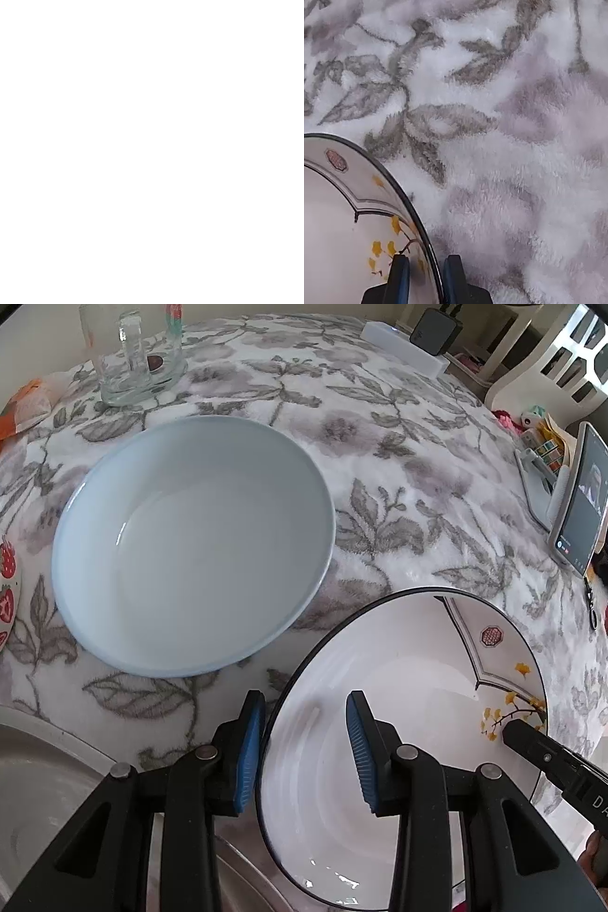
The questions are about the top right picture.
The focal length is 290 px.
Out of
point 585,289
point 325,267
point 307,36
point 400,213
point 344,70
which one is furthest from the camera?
point 307,36

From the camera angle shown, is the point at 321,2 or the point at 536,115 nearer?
the point at 536,115

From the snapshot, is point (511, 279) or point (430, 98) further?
point (430, 98)

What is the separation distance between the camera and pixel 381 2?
183 mm

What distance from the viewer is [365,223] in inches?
5.50

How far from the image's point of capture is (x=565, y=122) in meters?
0.120

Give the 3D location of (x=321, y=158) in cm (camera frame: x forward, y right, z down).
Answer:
(14.2, -7.1, 0.3)

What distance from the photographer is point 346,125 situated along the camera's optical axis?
16.5 cm

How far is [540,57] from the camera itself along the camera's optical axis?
13.1cm

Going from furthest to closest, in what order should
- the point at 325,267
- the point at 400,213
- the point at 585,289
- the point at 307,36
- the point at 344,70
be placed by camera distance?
1. the point at 307,36
2. the point at 344,70
3. the point at 325,267
4. the point at 400,213
5. the point at 585,289

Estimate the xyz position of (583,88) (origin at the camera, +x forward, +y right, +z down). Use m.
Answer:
(0.120, 0.058, -0.029)

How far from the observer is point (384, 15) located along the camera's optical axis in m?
0.178

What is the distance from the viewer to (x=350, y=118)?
6.47 inches

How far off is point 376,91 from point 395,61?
21 mm

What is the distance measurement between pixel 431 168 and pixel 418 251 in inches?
1.56

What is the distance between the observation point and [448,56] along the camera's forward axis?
150 millimetres

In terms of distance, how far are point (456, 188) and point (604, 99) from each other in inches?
3.13

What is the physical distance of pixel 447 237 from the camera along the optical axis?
126 millimetres

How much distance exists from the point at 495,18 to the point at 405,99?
6.7cm

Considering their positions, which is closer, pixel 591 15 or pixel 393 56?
pixel 591 15

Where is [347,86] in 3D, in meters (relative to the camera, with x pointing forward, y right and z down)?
(0.173, -0.068, -0.043)

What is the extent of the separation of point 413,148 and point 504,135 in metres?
0.046

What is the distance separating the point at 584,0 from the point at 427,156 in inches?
4.68
